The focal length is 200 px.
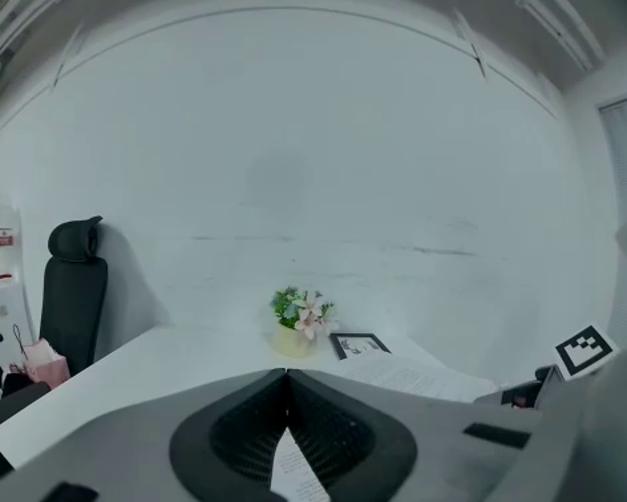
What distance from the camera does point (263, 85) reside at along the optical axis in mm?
610

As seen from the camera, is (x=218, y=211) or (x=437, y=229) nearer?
(x=218, y=211)

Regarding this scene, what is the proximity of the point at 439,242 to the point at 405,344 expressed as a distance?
377 millimetres

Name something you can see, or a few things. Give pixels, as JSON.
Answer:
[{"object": "book", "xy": [420, 377]}]

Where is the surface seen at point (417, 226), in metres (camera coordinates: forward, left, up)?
(0.673, -0.362, 0.089)

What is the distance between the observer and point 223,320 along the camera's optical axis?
0.596m

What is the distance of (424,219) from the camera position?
67.7 cm

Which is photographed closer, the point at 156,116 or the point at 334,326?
the point at 334,326

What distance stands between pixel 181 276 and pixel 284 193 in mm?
443

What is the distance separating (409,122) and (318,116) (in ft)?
1.130

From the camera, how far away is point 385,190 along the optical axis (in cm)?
65.9

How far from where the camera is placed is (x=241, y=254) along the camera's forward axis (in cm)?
60.4

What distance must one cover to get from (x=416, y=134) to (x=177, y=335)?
1085 mm

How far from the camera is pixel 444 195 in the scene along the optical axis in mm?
688

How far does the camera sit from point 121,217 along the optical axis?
21.56 inches

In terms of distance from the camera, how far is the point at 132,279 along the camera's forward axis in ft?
1.819

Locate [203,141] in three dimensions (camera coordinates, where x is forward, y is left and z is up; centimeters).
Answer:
(58.6, 36.1, 38.6)
